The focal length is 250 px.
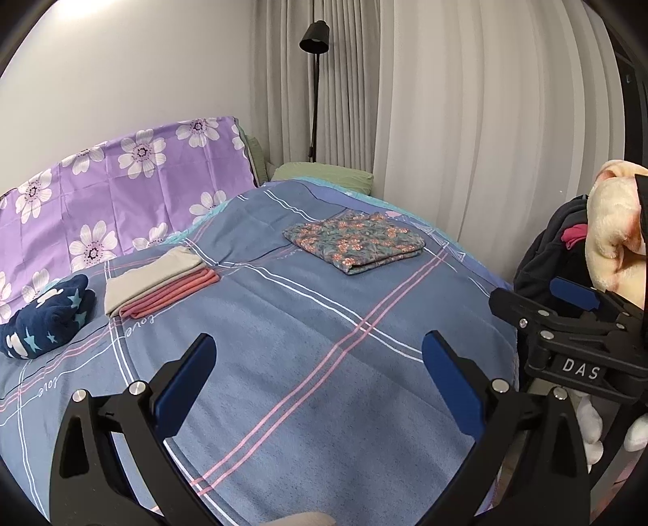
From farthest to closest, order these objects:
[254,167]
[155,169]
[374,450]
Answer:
1. [254,167]
2. [155,169]
3. [374,450]

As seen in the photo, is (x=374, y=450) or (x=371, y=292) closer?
(x=374, y=450)

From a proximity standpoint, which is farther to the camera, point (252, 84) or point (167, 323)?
point (252, 84)

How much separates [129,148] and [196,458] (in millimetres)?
1216

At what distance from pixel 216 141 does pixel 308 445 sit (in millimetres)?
1321

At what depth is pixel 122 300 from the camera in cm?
32.1

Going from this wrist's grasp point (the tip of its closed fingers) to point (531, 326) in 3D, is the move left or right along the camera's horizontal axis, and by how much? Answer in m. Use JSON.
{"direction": "right", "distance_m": 0.110}

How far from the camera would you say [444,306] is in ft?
1.257

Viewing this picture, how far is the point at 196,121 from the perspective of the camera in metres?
1.017

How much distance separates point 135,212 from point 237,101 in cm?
99.5

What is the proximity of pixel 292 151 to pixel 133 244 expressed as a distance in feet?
3.311

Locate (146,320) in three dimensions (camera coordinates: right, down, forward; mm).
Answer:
(-304, 95, 344)

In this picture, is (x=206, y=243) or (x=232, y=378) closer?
(x=232, y=378)

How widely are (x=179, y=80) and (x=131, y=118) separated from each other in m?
0.366

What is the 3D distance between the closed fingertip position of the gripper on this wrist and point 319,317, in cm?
22.1

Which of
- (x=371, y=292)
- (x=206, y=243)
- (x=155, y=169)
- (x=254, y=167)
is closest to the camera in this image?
(x=371, y=292)

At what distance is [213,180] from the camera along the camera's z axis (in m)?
1.078

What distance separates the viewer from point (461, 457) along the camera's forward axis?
16.9cm

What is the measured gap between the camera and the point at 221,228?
744mm

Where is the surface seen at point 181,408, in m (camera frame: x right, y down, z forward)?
(-0.050, 0.051, 0.067)

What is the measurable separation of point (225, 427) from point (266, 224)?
60.0cm

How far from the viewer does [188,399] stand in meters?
0.073

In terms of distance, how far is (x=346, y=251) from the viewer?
472 mm

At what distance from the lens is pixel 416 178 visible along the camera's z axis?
3.004ft

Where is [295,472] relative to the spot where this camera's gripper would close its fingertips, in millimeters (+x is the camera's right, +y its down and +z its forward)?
(-26, 166, 47)

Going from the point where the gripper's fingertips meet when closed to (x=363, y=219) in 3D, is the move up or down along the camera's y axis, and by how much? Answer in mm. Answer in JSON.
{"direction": "up", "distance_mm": 153}

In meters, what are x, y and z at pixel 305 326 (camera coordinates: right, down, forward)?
(-0.022, 0.084, 0.334)
